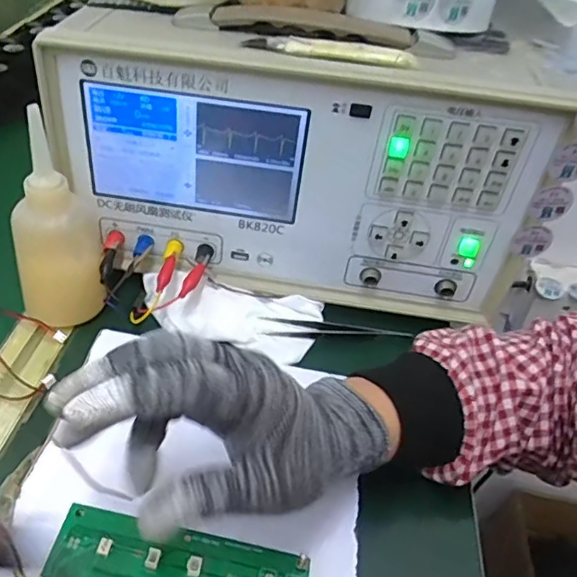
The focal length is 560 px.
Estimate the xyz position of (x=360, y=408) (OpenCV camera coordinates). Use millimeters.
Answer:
(38, 66, 310)

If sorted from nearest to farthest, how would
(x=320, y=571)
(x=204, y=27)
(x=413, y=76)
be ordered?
(x=320, y=571), (x=413, y=76), (x=204, y=27)

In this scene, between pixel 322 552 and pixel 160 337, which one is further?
pixel 322 552

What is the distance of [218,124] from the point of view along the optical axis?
0.38 metres

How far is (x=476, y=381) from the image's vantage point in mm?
350

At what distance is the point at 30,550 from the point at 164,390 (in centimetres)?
14.1

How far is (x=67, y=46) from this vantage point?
350mm

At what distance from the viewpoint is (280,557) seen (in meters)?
0.30

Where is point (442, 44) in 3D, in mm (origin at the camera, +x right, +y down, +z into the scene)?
(106, -169, 400)

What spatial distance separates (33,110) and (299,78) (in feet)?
0.55

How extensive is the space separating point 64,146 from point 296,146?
0.17 meters

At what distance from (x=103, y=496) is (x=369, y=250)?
25.6 cm

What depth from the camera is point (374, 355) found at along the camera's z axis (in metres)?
0.44

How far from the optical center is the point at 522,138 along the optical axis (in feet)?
1.22

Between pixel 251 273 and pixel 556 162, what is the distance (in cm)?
22.9

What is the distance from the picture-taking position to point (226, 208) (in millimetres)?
425

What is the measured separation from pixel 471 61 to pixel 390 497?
0.30 m

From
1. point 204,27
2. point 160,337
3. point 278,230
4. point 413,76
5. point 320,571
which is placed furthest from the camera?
point 278,230

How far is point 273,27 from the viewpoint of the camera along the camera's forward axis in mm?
389

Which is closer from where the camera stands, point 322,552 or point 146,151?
point 322,552

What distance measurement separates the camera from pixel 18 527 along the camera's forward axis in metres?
0.29

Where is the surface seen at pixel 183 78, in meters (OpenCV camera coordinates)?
(-0.070, -0.138, 0.363)

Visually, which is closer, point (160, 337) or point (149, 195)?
point (160, 337)
